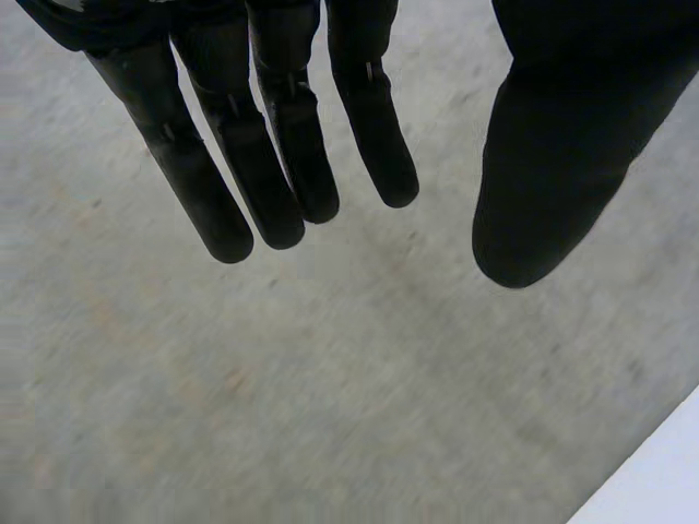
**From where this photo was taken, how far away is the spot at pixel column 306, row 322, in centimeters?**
60.2 cm.

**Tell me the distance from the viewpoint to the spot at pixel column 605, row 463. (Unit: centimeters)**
57.9 cm.

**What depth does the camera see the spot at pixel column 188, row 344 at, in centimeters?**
58.2 cm.

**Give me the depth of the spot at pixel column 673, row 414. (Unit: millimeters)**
596 mm.

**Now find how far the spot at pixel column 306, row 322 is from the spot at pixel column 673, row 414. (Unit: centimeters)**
53.0 cm.

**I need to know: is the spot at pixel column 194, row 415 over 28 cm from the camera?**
Yes.

